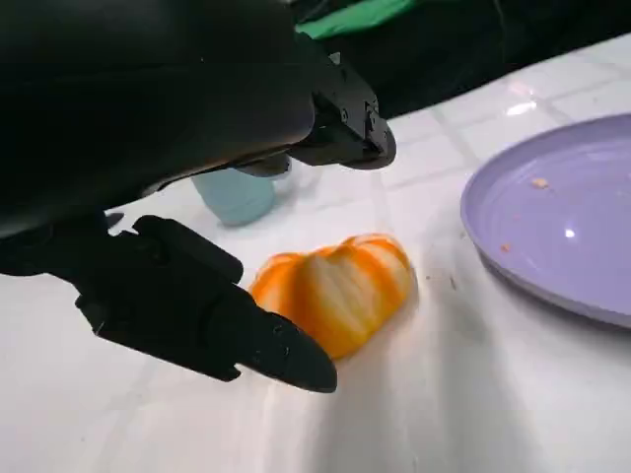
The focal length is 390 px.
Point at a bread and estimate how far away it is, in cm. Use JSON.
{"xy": [335, 290], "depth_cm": 20.8}
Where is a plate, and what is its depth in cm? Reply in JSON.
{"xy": [552, 227], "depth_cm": 24.6}
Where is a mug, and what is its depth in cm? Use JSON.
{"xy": [238, 197], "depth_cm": 38.0}
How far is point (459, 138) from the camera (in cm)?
39.5
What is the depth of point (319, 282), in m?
0.205
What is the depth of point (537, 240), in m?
0.241
